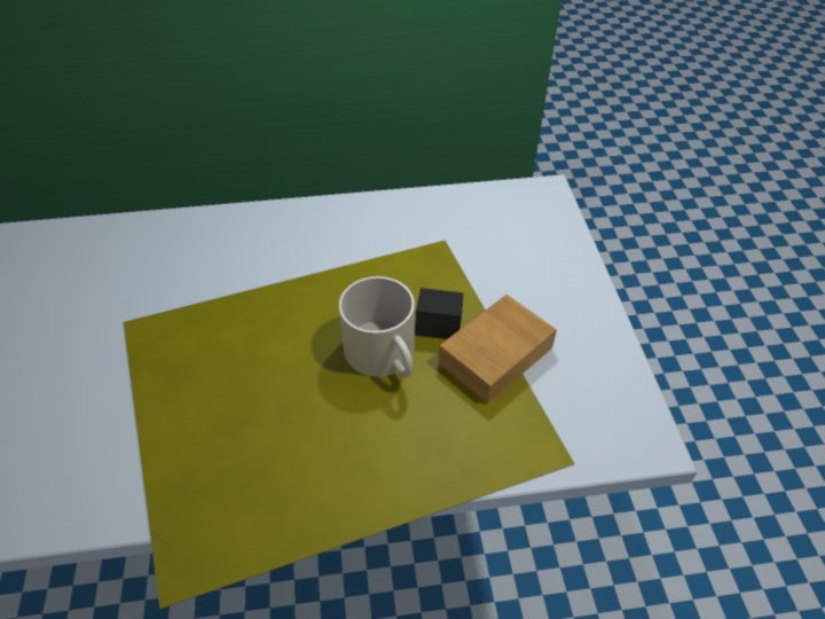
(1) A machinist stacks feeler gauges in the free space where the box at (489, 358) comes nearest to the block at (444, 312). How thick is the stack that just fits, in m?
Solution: 0.009
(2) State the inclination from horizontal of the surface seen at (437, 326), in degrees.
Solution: 90
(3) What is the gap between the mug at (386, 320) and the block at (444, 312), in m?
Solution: 0.006
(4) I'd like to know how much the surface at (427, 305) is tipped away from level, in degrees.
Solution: 1
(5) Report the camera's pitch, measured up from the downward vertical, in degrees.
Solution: 41
